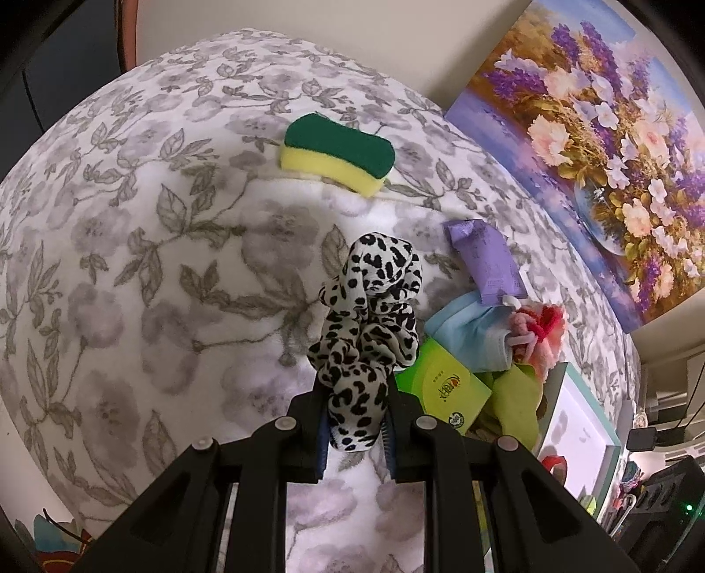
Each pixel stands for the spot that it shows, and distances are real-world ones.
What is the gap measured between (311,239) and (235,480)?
17.4 cm

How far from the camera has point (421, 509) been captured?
0.162 m

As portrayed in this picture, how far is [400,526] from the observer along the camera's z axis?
15.3 centimetres

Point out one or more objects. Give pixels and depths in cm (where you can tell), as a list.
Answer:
- green-and-yellow sponge (337, 152): 19.8 cm
- flower painting (595, 154)
- floral blanket (154, 265): 16.1 cm
- black-and-white leopard scrunchie (375, 309): 11.8 cm

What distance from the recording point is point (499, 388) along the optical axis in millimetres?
169

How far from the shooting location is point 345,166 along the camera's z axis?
0.201 metres

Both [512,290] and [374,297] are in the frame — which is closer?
[374,297]

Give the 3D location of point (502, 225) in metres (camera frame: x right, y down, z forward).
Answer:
(0.185, -0.095, 0.286)

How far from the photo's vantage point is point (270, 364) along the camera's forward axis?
0.168m

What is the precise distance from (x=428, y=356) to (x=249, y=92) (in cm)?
35.5

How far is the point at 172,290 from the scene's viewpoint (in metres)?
0.161

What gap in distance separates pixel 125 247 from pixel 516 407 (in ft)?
1.058

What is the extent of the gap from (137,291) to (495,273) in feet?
0.921

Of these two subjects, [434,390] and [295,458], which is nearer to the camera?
[295,458]

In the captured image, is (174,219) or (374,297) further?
(174,219)

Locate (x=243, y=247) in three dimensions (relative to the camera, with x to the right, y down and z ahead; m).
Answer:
(-0.079, -0.041, 0.186)

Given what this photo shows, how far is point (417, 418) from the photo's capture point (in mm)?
79

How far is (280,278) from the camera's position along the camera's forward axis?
0.187 meters
